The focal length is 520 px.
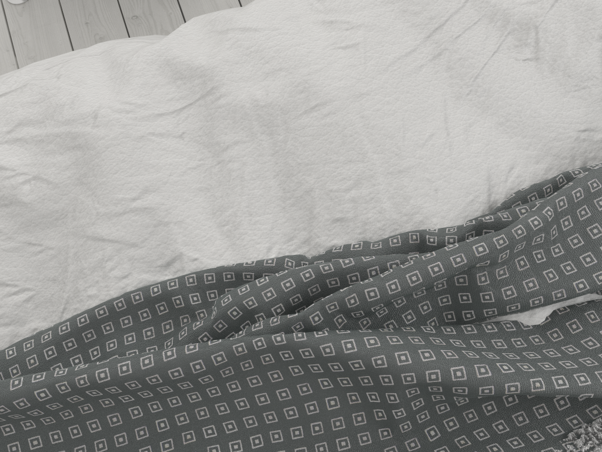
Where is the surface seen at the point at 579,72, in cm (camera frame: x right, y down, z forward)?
(35, -19, 65)

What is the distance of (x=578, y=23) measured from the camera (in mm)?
658

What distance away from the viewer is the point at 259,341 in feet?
1.67

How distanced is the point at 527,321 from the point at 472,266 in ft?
0.33

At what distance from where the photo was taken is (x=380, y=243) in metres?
0.58

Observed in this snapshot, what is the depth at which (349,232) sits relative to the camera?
1.99ft

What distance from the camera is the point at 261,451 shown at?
1.75ft

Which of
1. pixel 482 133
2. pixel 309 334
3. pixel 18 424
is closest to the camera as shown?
pixel 309 334

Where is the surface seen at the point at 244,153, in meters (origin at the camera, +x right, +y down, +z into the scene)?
(-0.07, -0.09, 0.65)

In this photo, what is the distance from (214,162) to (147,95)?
132 millimetres

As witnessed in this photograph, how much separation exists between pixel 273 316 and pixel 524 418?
273mm

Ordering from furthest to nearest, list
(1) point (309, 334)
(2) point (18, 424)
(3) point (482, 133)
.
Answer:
(3) point (482, 133) > (2) point (18, 424) > (1) point (309, 334)

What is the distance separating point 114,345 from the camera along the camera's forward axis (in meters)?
0.59

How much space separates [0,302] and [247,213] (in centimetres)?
33

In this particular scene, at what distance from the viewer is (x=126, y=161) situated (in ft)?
2.12

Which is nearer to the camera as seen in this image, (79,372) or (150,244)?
(79,372)

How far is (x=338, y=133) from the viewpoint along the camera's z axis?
627 mm

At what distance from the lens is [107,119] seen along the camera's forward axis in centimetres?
67

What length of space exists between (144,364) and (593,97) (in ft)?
2.01

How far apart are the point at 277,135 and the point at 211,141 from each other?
9 cm

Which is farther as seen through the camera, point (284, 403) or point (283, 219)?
point (283, 219)

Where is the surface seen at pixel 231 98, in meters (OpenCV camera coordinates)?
(-0.09, -0.16, 0.66)

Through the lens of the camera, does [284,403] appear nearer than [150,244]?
Yes
